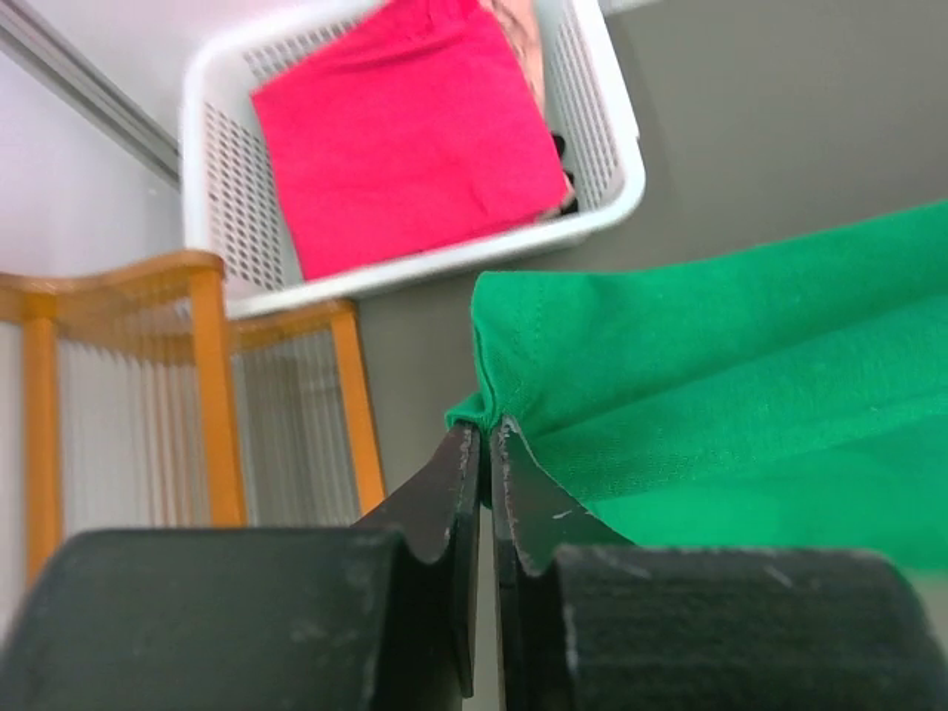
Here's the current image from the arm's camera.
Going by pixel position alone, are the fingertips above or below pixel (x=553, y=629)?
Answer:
above
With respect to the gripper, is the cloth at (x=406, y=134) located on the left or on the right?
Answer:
left
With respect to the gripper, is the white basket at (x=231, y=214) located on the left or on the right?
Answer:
left
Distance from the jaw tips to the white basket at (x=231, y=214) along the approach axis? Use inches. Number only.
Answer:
12.7
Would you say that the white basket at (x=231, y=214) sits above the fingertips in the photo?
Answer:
yes
